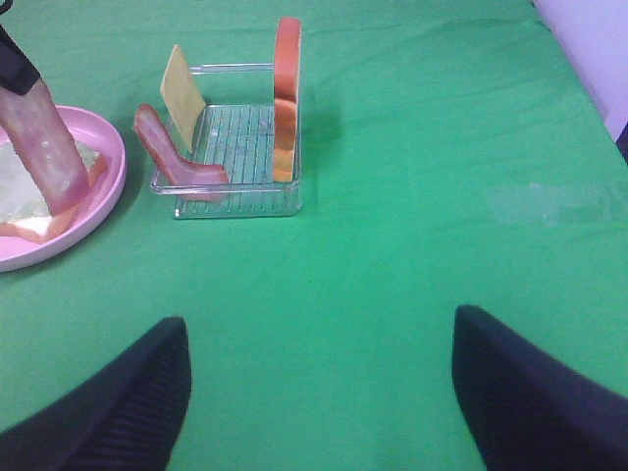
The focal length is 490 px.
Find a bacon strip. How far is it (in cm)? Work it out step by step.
Location: (42, 141)
Edges: (18, 94), (73, 205)
Size in pixels = sqrt((73 - 18)^2 + (205 - 94)^2) = 124 px
Physical size ≈ 11.1 cm
Depth = focal length * physical size / size in pixels = 490 * 11.1 / 124 = 43.9 cm
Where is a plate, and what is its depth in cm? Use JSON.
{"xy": [88, 127], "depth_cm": 52.8}
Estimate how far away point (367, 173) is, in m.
0.50
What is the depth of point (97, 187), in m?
0.49
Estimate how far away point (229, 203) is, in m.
0.46
